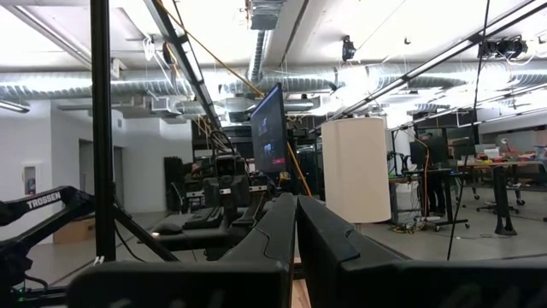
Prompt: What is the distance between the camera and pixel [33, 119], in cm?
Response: Roughly 449.3cm from the viewpoint.

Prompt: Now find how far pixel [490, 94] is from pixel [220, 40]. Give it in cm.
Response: It comes to 475.8cm.

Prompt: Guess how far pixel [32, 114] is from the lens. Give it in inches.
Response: It's 177.0in away.

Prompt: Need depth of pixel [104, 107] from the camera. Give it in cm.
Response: 72.3cm.

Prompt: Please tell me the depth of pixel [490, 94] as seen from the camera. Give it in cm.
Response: Approximately 488.1cm.

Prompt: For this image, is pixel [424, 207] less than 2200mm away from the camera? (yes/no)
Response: no

